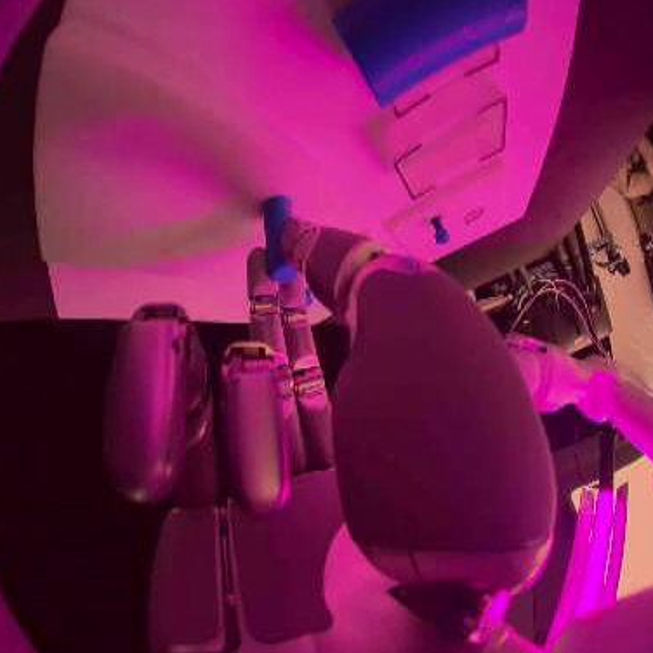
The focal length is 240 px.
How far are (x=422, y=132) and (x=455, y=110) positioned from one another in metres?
0.020

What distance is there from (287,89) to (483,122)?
0.334 feet

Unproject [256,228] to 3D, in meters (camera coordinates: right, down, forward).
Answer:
(-0.048, -0.053, 0.151)

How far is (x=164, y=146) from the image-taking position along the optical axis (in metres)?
0.078

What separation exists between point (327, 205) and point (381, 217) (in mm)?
53

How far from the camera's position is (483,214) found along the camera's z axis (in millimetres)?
210

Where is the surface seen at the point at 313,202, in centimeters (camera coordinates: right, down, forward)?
(-0.9, -6.6, 14.8)

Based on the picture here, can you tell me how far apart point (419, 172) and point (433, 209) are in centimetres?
7.2

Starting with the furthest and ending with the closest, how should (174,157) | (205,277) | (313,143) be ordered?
1. (205,277)
2. (313,143)
3. (174,157)

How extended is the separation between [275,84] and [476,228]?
263mm

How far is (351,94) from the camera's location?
87 millimetres

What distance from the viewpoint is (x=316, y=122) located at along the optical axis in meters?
0.097

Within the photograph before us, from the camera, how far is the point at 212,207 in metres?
0.121

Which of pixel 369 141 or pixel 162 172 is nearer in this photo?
pixel 162 172

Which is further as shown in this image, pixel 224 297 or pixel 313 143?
pixel 224 297

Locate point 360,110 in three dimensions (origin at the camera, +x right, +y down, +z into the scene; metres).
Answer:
(0.015, -0.085, 0.095)

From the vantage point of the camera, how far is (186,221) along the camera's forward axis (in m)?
0.121

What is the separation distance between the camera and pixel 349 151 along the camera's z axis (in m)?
0.118

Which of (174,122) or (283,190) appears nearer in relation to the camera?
(174,122)

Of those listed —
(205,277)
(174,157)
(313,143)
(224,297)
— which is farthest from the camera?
(224,297)

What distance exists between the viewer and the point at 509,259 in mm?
432

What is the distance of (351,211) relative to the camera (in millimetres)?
167
